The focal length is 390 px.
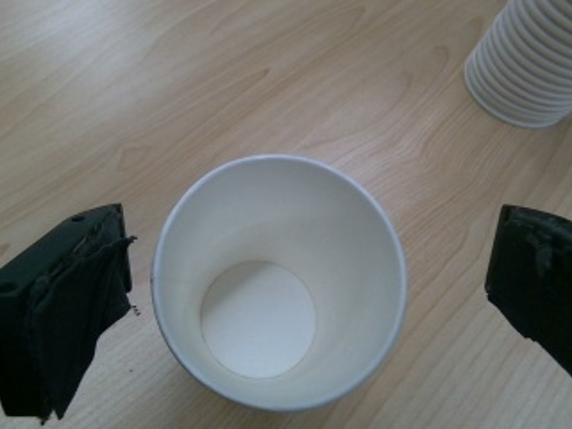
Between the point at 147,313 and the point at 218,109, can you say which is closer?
the point at 147,313

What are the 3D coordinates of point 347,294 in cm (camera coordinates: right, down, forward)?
(2.2, 2.9, 14.2)

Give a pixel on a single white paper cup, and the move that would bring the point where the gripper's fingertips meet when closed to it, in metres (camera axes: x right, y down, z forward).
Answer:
(277, 276), offset (-0.008, 0.022, 0.073)

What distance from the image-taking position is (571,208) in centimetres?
23.3

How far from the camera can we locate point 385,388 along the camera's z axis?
17.4 cm

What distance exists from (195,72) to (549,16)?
7.61 inches

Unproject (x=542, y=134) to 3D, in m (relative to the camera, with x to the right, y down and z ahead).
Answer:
(0.164, -0.051, 0.255)

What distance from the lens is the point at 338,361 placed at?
122 mm

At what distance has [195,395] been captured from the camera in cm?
16.1

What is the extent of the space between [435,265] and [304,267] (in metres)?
0.075

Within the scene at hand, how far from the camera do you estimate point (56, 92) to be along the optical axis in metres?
0.216

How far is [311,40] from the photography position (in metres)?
0.263

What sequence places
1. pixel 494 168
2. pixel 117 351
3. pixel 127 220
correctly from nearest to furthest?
pixel 117 351 → pixel 127 220 → pixel 494 168

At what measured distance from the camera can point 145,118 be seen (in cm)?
21.6

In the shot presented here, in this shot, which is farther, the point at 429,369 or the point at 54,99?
the point at 54,99

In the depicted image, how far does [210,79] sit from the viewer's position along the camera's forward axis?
9.27 inches

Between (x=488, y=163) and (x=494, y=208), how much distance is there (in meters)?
0.031
